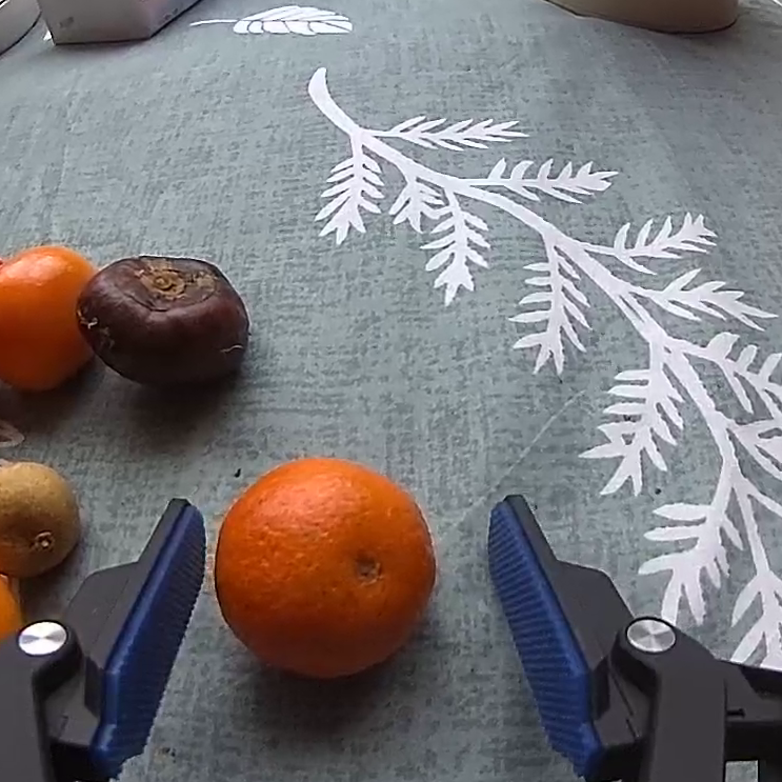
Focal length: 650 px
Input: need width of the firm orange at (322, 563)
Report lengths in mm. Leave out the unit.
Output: 38
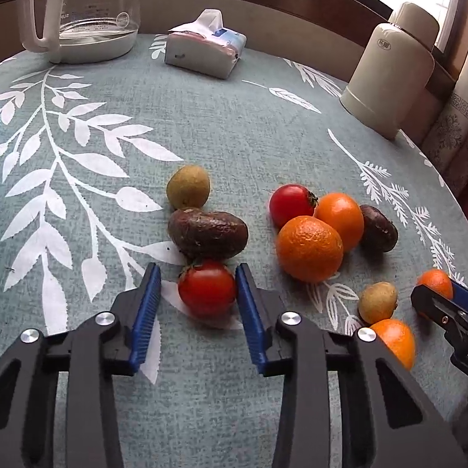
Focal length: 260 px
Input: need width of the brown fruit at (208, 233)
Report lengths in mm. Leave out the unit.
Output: 21
